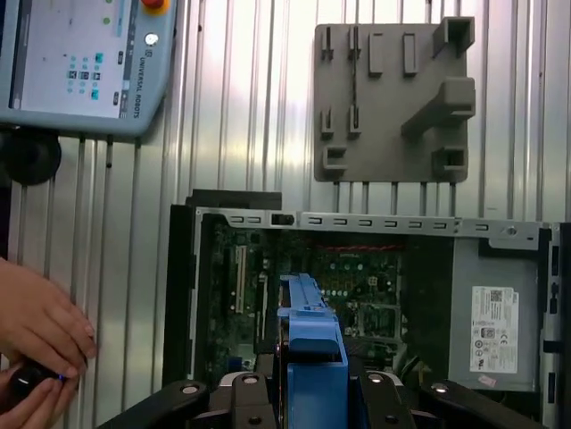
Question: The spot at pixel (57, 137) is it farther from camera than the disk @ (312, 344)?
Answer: yes

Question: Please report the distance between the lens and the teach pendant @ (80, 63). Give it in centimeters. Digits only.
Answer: 46.8

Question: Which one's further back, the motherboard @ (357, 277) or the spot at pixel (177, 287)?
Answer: motherboard @ (357, 277)

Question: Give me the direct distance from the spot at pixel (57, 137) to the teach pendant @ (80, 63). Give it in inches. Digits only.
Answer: 4.3

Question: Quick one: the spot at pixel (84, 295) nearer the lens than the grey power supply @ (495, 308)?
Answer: no

